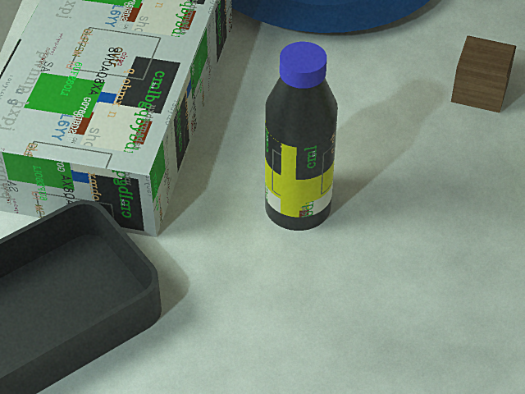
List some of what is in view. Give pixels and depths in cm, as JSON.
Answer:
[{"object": "bottle", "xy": [300, 139], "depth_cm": 75.4}]

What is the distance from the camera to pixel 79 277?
79.1cm

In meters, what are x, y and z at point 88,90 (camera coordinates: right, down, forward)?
(-0.124, -0.076, 0.823)

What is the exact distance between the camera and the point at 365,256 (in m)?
0.807

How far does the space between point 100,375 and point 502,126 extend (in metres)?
0.367

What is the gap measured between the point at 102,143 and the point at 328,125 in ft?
0.513

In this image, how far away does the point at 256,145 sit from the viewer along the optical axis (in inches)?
34.59

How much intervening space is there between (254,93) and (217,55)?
4.6 centimetres

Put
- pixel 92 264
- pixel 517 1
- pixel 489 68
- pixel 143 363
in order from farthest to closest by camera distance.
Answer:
pixel 517 1
pixel 489 68
pixel 92 264
pixel 143 363

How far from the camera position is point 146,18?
876 mm

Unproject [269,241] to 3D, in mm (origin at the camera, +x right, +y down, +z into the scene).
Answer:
(5, 32, 816)

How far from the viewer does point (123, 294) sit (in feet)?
2.564

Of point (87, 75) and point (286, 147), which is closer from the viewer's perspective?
point (286, 147)

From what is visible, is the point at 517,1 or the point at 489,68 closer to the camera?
the point at 489,68

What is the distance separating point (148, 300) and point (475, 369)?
0.215 m

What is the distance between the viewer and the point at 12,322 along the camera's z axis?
766 millimetres

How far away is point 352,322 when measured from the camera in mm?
770

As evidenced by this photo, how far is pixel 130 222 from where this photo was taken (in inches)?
31.92
